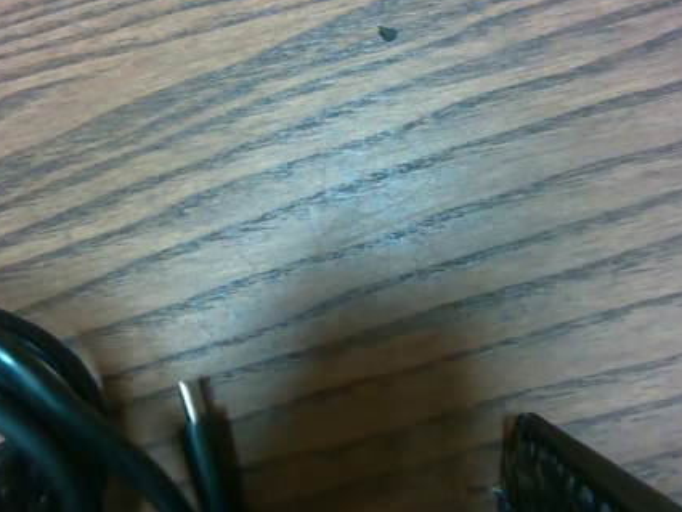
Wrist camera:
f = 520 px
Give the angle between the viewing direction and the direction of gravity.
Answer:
6°
